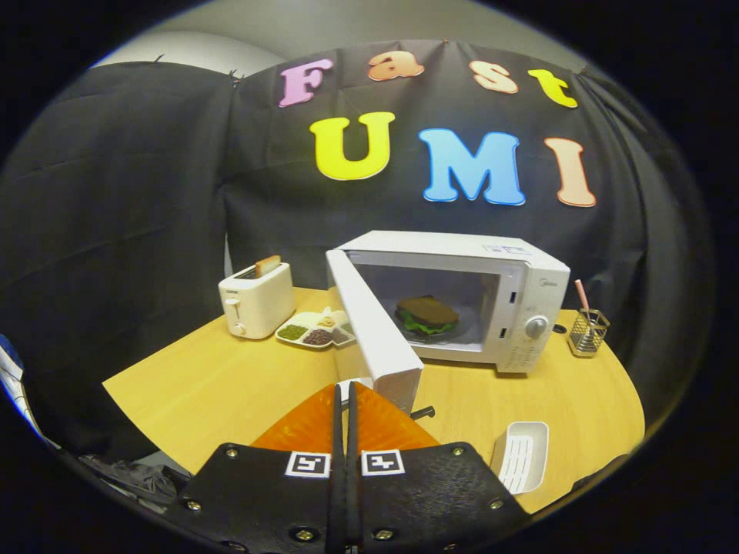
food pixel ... (427,315)
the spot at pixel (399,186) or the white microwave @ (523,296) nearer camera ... white microwave @ (523,296)
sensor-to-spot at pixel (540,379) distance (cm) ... 37.5
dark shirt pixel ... Dark shirt not visible.
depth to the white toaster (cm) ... 51.3
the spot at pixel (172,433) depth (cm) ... 22.8
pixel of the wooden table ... (215,385)
